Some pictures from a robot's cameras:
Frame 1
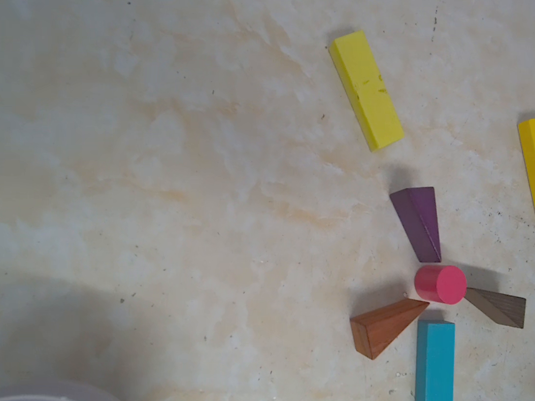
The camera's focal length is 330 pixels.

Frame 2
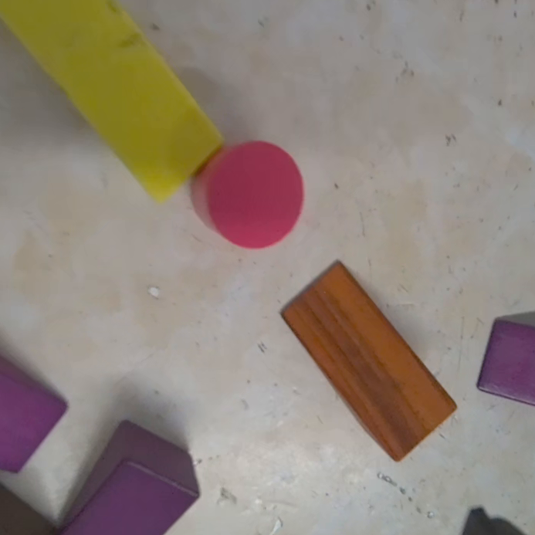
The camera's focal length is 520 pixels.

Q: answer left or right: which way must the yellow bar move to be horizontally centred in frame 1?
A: left
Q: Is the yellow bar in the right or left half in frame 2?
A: left
